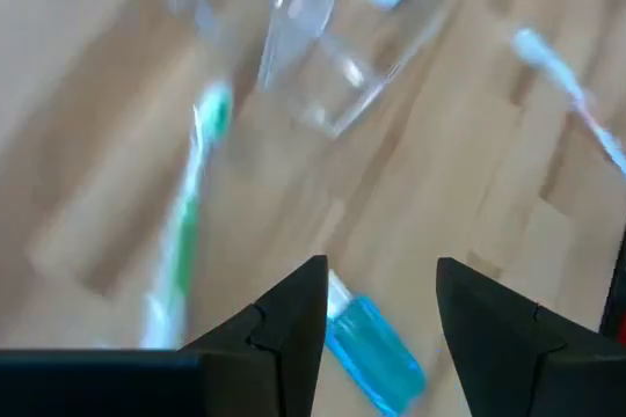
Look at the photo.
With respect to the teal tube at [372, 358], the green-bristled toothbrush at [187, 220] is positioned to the left in the frame.
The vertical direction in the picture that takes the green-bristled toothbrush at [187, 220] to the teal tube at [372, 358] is down.
